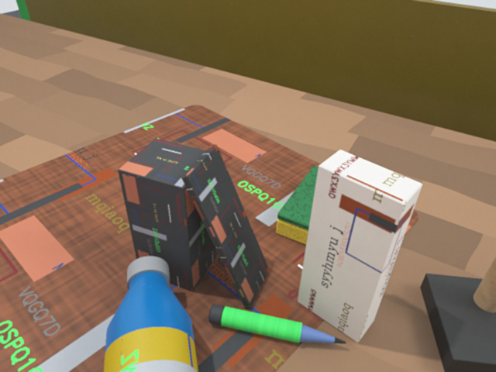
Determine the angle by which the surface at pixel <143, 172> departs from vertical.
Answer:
approx. 89 degrees
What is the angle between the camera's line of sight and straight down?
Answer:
approx. 53 degrees
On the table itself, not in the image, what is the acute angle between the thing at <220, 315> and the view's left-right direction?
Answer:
approx. 13 degrees
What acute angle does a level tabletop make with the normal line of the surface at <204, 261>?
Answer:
approx. 0 degrees
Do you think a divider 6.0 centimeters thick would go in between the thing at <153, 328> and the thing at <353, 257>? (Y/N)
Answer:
Y
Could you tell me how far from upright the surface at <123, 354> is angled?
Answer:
approx. 63 degrees
